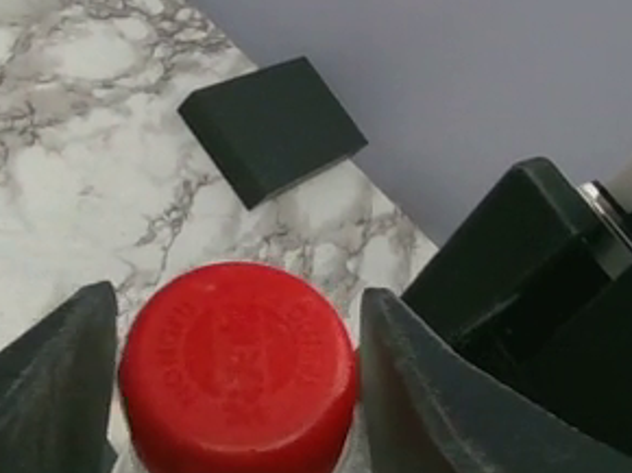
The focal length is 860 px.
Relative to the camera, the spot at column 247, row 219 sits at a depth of 65.5 centimetres.
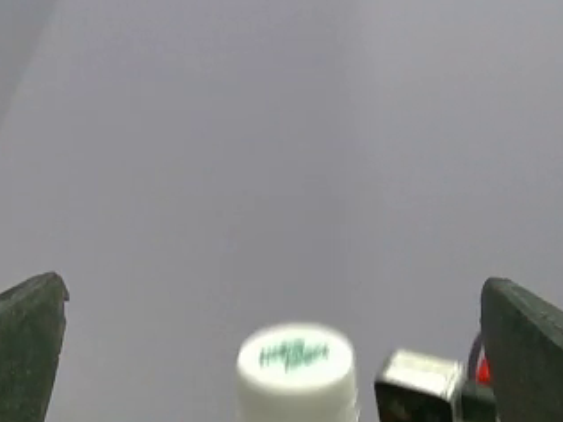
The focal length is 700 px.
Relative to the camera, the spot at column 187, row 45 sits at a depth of 82.1 centimetres.
